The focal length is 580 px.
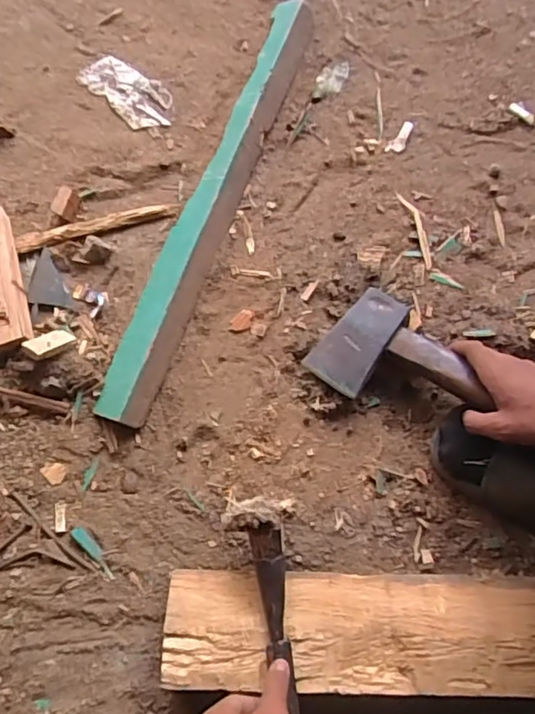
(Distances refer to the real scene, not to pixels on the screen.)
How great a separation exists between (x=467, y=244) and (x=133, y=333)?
382 mm

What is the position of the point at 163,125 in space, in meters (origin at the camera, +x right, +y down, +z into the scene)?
(-0.127, -0.281, 0.700)

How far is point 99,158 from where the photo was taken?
0.686 metres

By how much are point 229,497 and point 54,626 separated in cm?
20.7

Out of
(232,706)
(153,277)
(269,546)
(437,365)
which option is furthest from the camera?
(153,277)

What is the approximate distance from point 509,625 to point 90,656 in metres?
0.387

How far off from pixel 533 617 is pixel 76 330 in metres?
0.532

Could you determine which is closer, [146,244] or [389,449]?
[389,449]

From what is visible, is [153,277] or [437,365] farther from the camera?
[153,277]

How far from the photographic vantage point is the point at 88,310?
64.4 centimetres

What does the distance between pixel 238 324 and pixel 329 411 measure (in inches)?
5.37

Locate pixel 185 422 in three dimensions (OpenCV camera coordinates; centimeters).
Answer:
(-8.7, 6.9, 60.8)

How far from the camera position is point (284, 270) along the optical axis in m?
0.647

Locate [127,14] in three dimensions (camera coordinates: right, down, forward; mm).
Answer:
(-180, -439, 740)

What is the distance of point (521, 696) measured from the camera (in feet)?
1.627

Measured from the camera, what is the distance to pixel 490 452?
54.9 cm

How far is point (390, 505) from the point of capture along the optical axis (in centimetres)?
58.0

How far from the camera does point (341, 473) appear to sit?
589 millimetres

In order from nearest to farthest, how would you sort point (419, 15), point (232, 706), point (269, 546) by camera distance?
point (232, 706) → point (269, 546) → point (419, 15)

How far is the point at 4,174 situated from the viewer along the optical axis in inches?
27.30

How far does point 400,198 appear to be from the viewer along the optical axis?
667 millimetres

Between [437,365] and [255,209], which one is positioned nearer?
[437,365]

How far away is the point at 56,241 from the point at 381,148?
39.4cm
